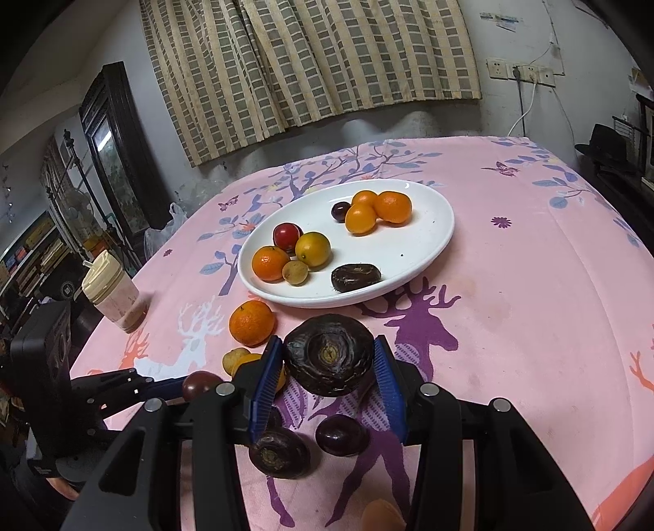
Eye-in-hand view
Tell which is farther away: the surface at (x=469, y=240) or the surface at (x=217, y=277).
The surface at (x=217, y=277)
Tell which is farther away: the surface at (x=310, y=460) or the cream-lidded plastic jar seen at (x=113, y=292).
The cream-lidded plastic jar seen at (x=113, y=292)
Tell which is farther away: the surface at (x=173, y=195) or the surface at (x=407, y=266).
The surface at (x=173, y=195)
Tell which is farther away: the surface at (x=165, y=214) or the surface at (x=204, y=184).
The surface at (x=165, y=214)
